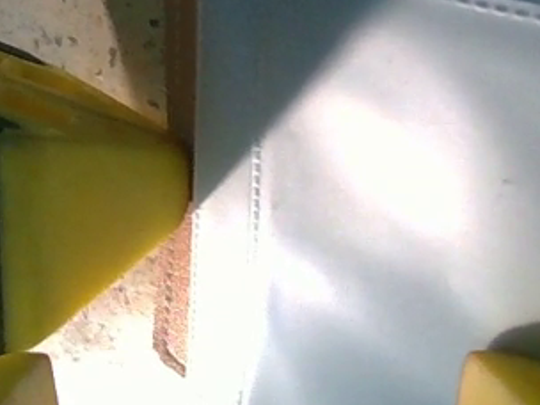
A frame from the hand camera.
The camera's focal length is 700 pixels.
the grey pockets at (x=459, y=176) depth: 3.3 inches.
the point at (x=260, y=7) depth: 3.6 inches.
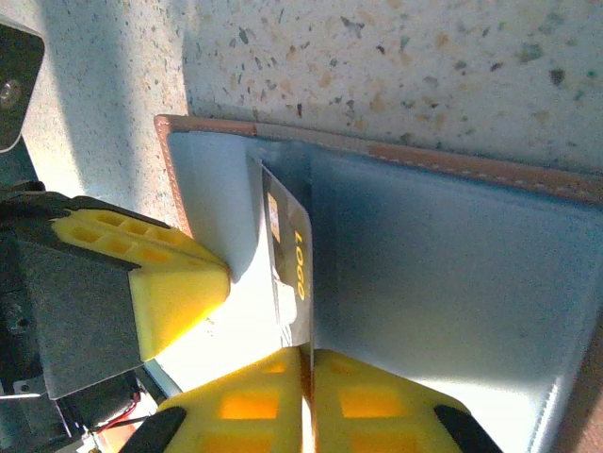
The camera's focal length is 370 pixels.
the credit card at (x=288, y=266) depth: 4.0 inches.
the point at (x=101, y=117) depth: 8.9 inches.
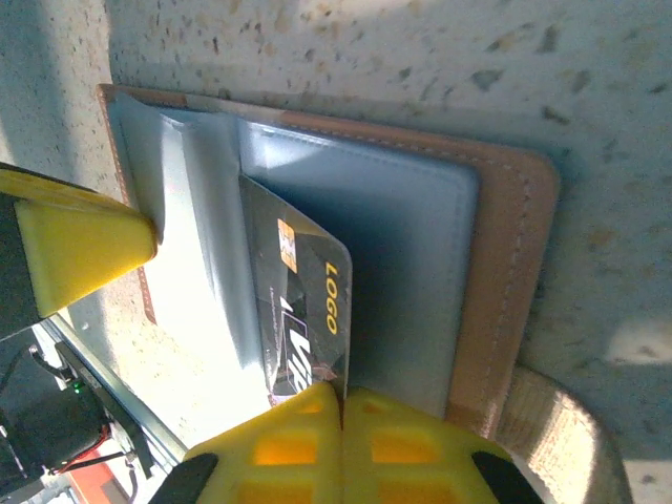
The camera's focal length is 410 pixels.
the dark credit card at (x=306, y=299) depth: 3.7 inches.
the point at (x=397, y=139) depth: 2.9 inches.
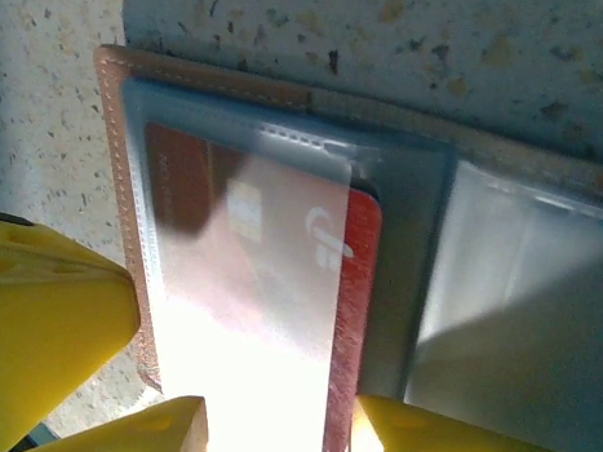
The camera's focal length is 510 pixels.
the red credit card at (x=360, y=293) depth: 3.3 inches.
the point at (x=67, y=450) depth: 2.7 inches.
